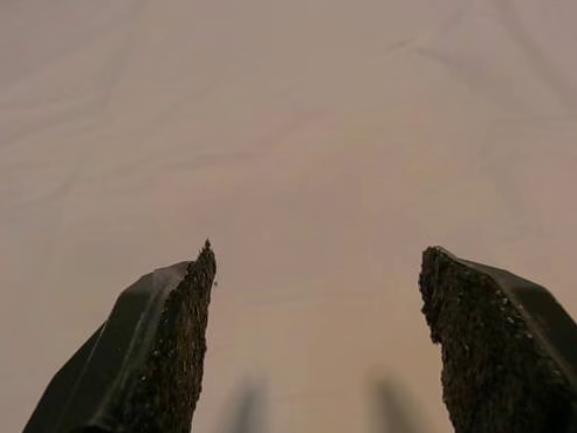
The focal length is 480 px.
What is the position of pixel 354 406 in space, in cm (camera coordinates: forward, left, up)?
(18.3, -2.5, -7.4)

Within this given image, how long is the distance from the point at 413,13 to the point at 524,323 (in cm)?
37.8

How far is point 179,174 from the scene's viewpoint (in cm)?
30.0

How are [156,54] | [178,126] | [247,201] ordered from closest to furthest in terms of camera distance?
[247,201], [178,126], [156,54]

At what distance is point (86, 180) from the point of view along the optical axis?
1.018 feet

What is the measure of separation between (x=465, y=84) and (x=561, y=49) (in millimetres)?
72

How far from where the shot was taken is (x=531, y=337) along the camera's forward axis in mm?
67

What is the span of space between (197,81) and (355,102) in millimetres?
132

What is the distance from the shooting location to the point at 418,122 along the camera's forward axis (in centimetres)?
29.9

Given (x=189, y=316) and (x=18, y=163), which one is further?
(x=18, y=163)

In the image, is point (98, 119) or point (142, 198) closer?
point (142, 198)

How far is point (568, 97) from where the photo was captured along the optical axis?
29.2 cm

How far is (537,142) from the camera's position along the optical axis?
27.1cm

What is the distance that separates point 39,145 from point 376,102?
0.25 m

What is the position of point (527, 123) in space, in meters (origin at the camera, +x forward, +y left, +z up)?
(0.283, -0.138, 0.053)

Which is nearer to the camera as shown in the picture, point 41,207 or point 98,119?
point 41,207

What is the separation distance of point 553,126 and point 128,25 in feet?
1.32

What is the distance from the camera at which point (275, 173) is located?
286 millimetres

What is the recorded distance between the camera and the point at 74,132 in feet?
1.16

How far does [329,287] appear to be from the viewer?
0.22 m

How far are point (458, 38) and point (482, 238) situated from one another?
0.636 feet

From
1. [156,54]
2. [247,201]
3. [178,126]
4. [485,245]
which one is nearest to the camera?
[485,245]

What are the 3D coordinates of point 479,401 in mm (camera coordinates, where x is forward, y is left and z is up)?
(78, -31, -31)
